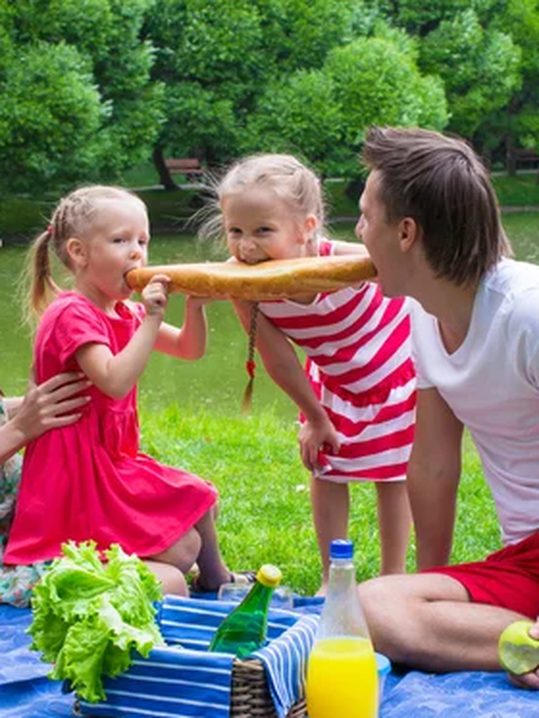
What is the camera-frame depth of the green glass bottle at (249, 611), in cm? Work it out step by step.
Edge pixels: (276, 566), (215, 652)
Actual span across the view ≈ 23.0 cm
Span in the image = √((276 − 215)² + (652 − 566)²) = 105 px
Focal length ≈ 1390 px
Distance from the camera = focal length × actual span ÷ span in the image = 1390 × 23.0 ÷ 105 = 304.5 cm
